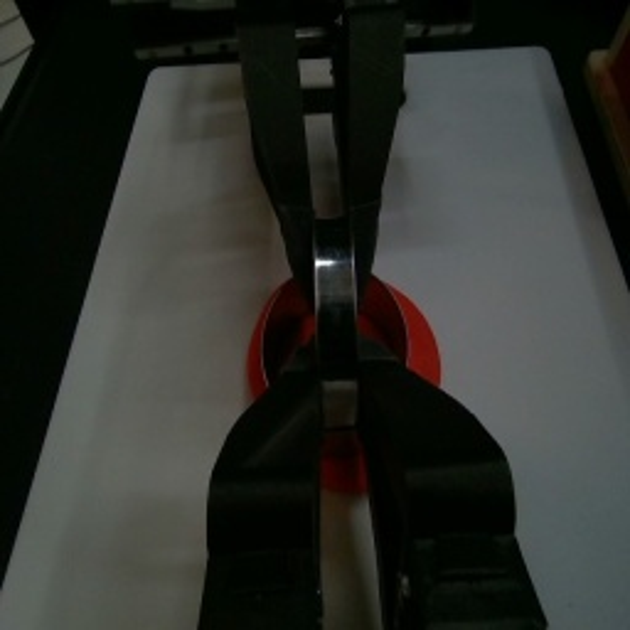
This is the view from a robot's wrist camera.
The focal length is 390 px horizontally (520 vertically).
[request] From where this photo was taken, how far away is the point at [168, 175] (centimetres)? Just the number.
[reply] 24.2
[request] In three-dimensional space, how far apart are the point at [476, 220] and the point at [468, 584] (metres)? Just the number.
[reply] 0.174
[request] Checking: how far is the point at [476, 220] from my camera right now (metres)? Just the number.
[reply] 0.210
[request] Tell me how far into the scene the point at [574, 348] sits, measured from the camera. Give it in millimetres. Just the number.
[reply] 177
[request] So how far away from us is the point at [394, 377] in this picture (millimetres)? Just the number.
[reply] 107
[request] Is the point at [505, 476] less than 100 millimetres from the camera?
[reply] yes
